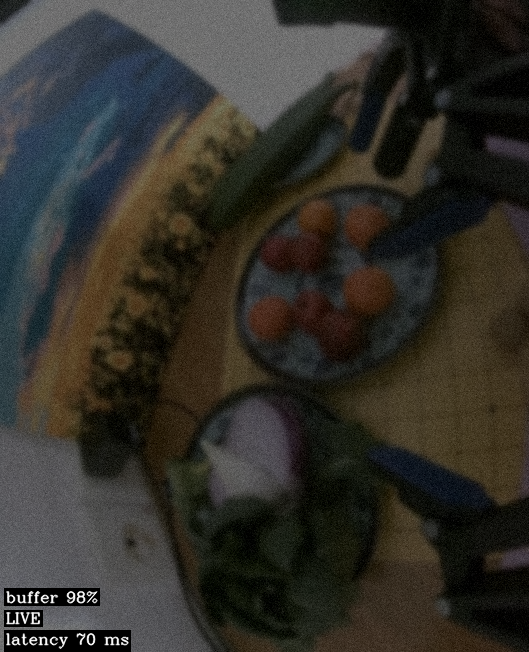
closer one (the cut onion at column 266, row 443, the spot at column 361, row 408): the cut onion at column 266, row 443
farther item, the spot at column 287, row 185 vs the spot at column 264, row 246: the spot at column 287, row 185
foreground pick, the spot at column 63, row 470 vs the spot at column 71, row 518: the spot at column 71, row 518
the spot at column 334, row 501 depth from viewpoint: 0.152 metres
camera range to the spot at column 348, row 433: 0.153 metres
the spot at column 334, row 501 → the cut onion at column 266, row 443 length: 0.059 metres
